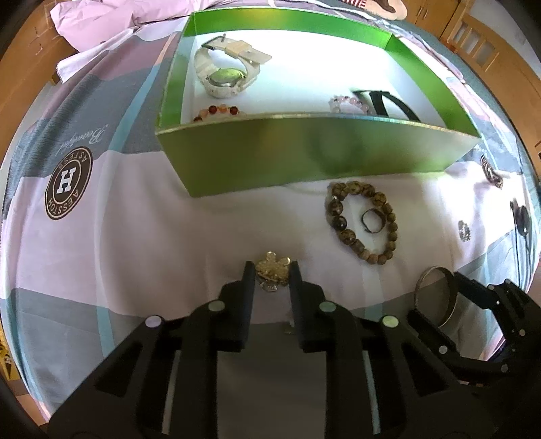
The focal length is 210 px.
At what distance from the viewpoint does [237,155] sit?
0.347 ft

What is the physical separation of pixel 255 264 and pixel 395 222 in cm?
11.8

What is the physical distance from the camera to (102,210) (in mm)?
130

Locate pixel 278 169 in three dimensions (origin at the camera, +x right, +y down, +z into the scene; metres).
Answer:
(0.005, -0.029, 0.129)

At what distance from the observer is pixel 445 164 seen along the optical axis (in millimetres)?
162

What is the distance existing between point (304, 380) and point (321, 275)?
3.09 inches

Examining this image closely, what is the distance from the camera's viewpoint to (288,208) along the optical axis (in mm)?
147

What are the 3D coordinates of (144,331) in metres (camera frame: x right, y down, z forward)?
(-0.046, 0.043, 0.056)

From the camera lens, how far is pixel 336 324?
6.5 centimetres

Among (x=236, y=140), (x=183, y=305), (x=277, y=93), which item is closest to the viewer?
(x=236, y=140)

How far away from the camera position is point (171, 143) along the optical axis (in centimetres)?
8.4

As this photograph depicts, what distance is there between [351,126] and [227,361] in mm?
159

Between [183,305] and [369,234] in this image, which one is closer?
[183,305]

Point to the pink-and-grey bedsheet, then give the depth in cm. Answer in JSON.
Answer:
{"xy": [135, 236], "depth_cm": 12.8}

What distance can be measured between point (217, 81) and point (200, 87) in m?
0.028

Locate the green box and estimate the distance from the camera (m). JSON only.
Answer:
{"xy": [304, 159], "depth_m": 0.123}

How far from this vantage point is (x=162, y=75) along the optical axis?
18.7 cm

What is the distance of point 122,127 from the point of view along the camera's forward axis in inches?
6.22

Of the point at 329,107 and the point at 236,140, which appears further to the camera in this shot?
the point at 329,107

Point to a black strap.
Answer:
[385,103]

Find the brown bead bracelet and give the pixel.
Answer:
[360, 223]

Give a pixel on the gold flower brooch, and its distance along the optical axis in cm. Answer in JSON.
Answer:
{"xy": [273, 267], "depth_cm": 12.9}
